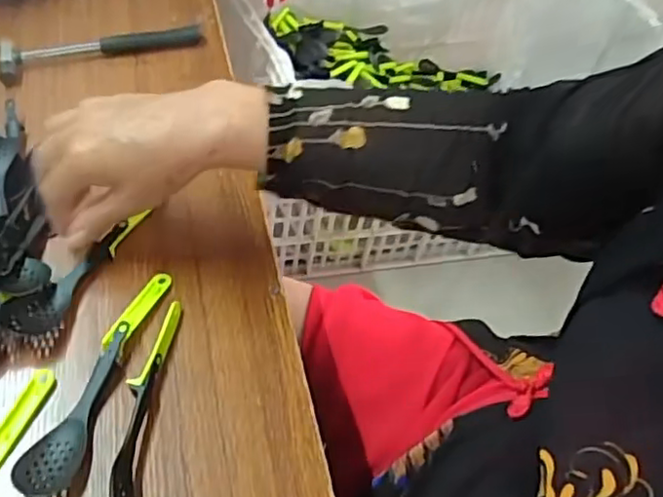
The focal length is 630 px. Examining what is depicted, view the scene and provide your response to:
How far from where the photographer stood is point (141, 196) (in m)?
0.418

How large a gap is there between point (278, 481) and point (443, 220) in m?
0.211

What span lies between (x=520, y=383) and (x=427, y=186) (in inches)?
6.52

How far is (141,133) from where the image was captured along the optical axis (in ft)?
1.329

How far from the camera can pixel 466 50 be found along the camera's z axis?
5.688 feet

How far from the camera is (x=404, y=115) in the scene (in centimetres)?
43.1

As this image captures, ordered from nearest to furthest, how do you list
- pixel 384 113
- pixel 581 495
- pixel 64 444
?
pixel 581 495
pixel 64 444
pixel 384 113

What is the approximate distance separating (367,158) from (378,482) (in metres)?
0.258

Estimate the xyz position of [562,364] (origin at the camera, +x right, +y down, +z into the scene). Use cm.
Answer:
(12.3, 6.5, 37.0)

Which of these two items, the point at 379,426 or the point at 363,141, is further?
the point at 379,426

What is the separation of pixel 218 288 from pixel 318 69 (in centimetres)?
97.6

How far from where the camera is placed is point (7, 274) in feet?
1.446

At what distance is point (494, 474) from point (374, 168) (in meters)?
0.215

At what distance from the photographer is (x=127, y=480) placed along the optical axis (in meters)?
0.366

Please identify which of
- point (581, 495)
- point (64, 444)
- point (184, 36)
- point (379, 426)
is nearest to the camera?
point (581, 495)

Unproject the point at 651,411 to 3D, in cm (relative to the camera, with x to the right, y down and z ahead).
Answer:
(13.6, 7.2, 29.7)

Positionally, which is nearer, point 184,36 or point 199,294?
point 199,294

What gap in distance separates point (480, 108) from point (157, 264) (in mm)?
255

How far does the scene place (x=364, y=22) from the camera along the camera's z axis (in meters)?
1.487

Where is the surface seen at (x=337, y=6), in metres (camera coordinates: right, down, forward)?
(0.004, -0.534, 1.476)

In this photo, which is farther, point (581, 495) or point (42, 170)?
point (42, 170)

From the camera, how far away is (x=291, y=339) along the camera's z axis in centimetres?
46.0

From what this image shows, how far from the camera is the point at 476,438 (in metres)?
0.459
